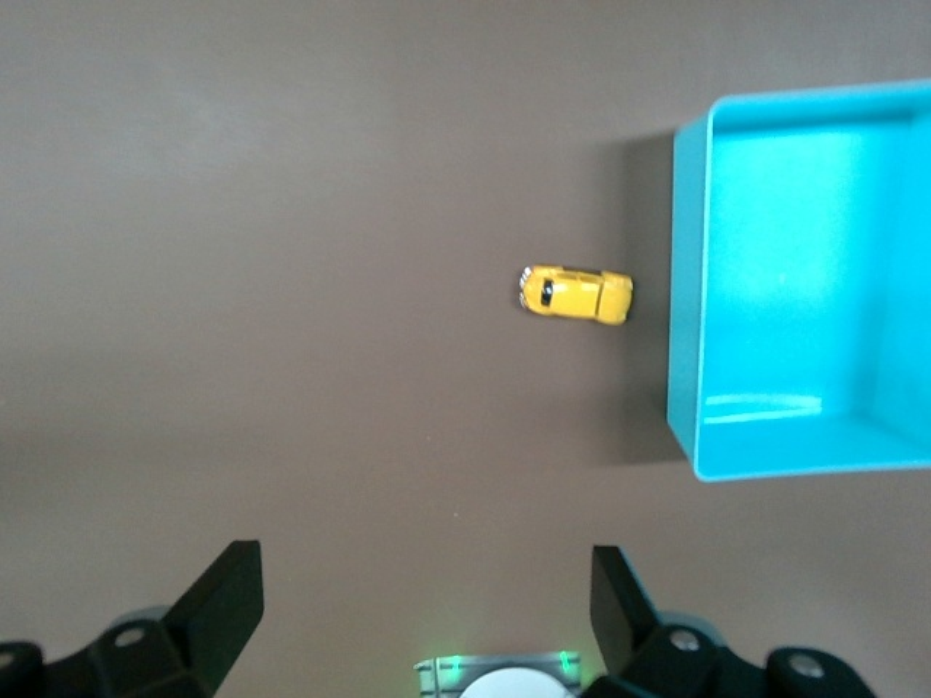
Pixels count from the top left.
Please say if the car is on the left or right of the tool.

With the gripper as reference, the car sits to the right.

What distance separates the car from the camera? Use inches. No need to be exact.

The scene depth at the car is 21 in.

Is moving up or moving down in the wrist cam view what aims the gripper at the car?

For the jaws to point directly at the car, the camera frame direction is up.

